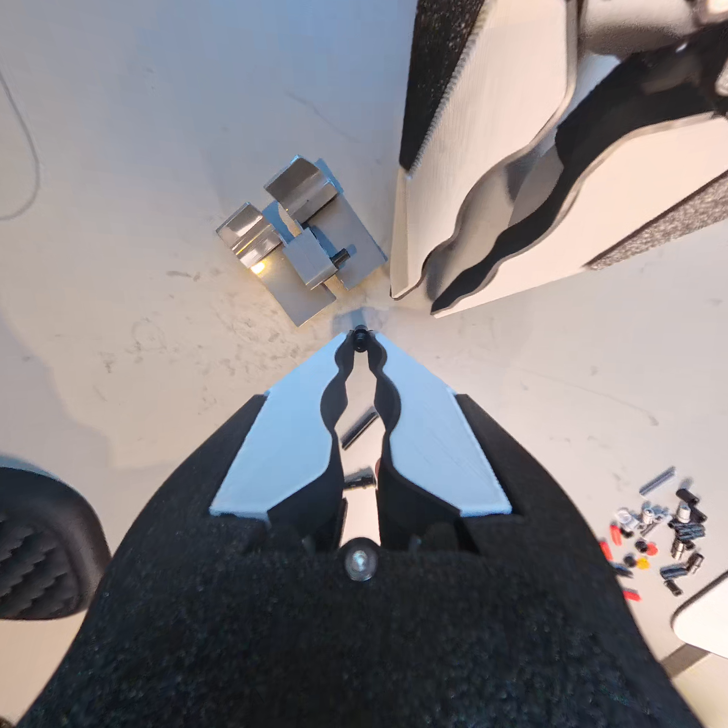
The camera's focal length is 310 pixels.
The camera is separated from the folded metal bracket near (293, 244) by 139 millimeters.
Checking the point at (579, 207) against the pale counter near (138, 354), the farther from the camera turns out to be the pale counter near (138, 354).
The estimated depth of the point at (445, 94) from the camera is 72 millimeters.
